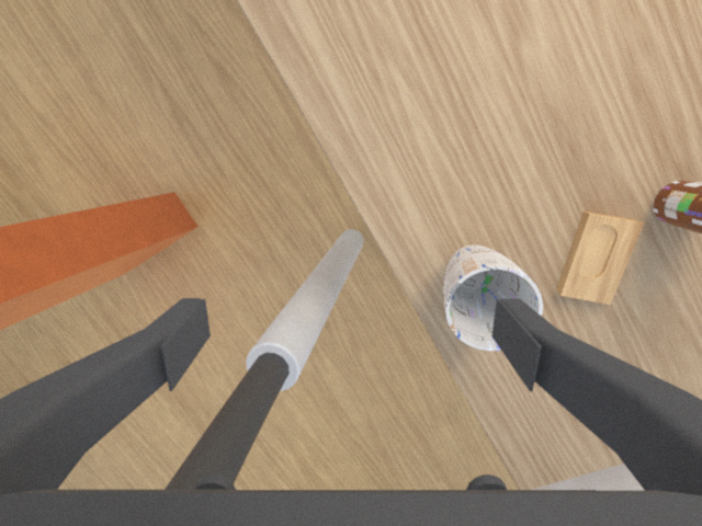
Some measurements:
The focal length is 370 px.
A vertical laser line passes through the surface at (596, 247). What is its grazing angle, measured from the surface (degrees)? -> 90
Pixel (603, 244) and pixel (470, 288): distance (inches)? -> 6.8
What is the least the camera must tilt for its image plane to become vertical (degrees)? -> 70
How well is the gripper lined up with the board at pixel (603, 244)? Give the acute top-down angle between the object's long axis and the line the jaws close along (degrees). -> 82
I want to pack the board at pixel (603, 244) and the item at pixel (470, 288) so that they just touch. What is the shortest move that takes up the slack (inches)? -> 3.0
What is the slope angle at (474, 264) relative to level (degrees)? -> 89
